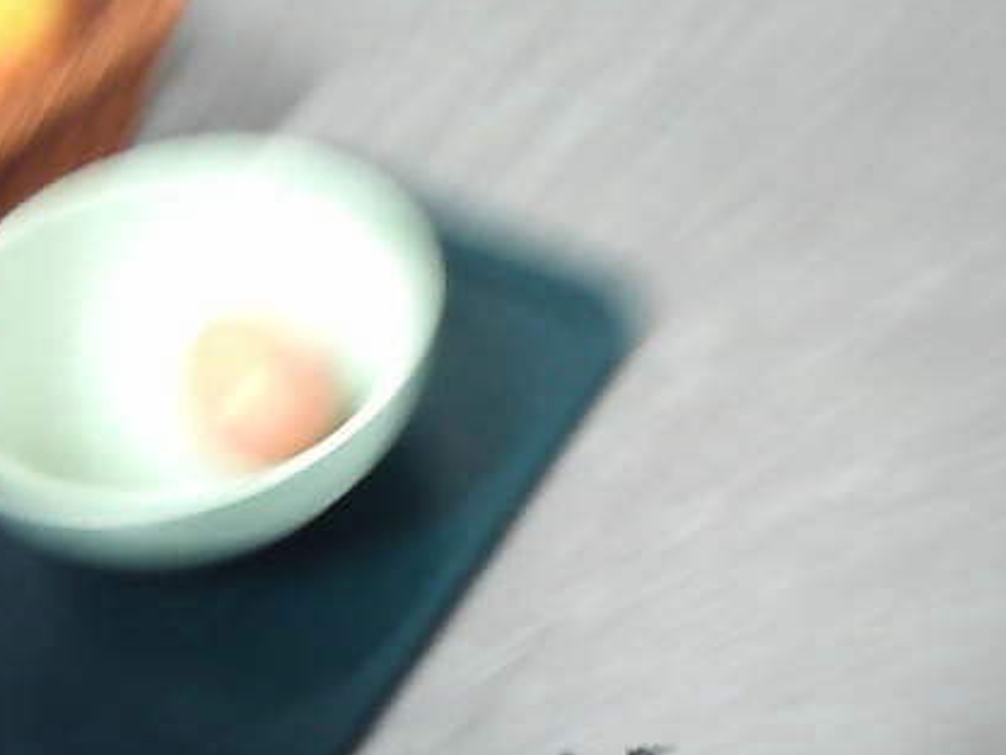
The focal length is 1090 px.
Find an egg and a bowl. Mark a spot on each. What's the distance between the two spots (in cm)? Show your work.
Egg: at (264, 391), depth ≈ 30.9 cm
Bowl: at (44, 372), depth ≈ 32.4 cm
Gap across the image ≈ 6.9 cm
Depth gap = 32.4 − 30.9 = 1.5 cm
Distance = √(gap across the image² + depth gap²) = √(6.9² + 1.5²) = 7.1 cm
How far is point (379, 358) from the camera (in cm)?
32.7
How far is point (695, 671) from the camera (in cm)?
31.5
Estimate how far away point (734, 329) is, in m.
0.40
